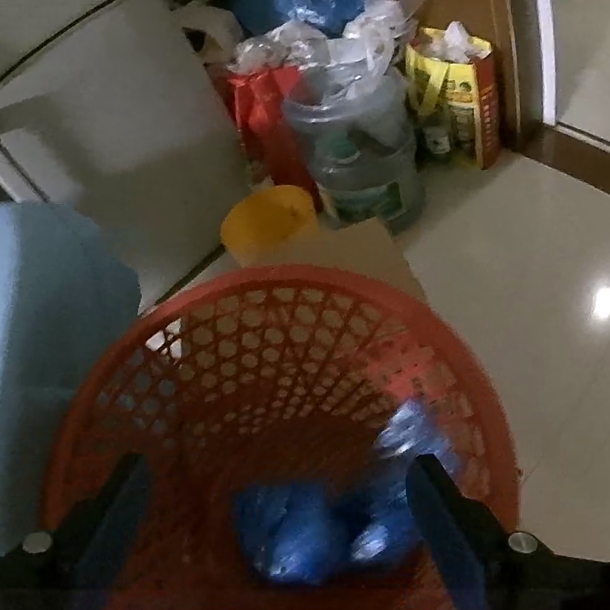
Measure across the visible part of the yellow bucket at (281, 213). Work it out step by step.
True size ≈ 19.6 cm
Opposite edges: (223, 244), (312, 198)
Size in the image = sqrt((312 - 223)^2 + (244 - 198)^2) = 100 px
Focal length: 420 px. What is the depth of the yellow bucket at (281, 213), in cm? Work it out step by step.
Distance from the camera = focal length * true size / size in the image = 420 * 19.6 / 100 = 82.3 cm
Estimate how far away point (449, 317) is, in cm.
77.6
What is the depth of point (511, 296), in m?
0.747
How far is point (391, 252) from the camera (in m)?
0.370
